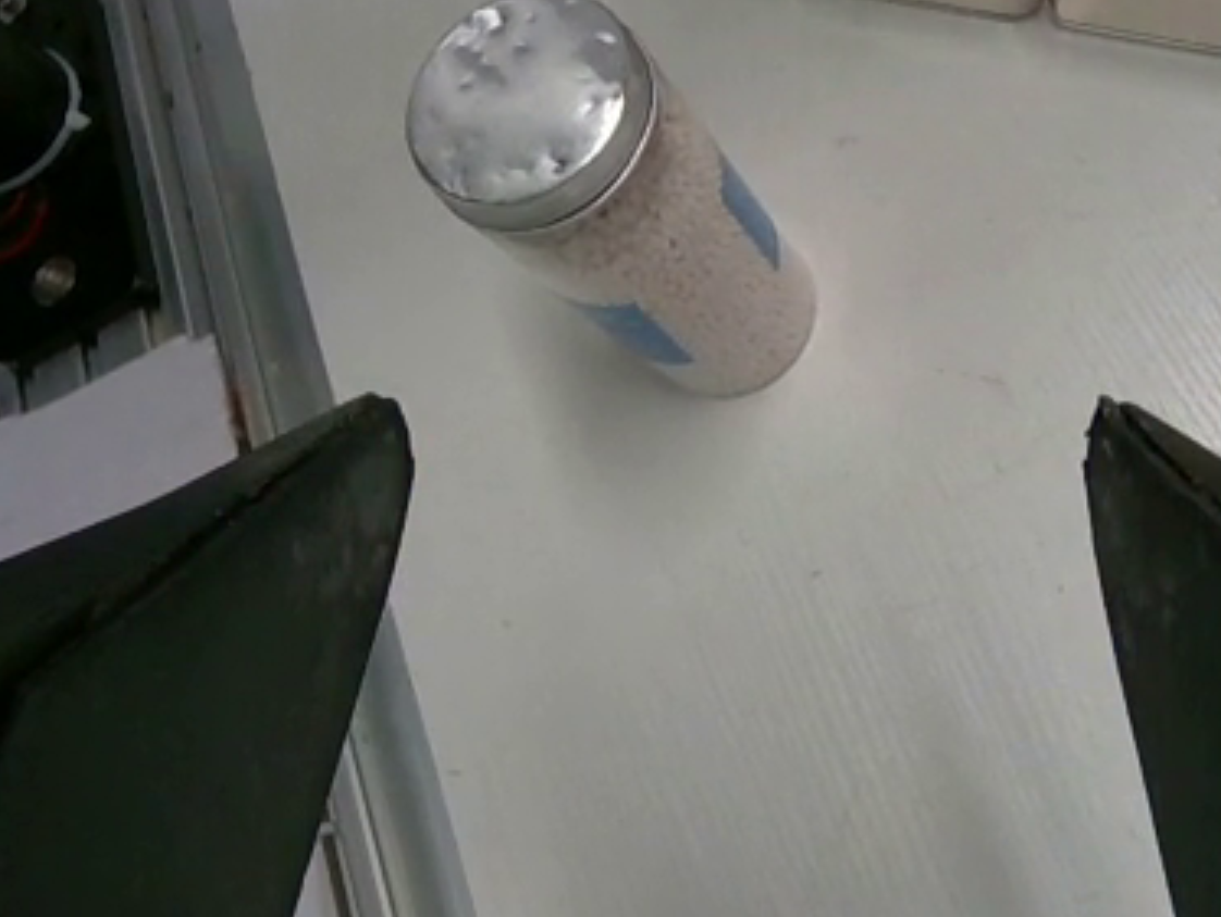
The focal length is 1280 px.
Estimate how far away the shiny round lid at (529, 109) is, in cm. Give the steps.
Real size ~ 5.7 cm
Opposite edges: (442, 197), (620, 19)
Apparent size = sqrt((620 - 442)**2 + (197 - 19)**2) = 252 px
Depth = focal length * real size / apparent size = 1280 * 5.7 / 252 = 29.0 cm
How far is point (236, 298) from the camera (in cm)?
48.8
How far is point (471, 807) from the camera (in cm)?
38.7
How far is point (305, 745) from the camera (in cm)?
11.8
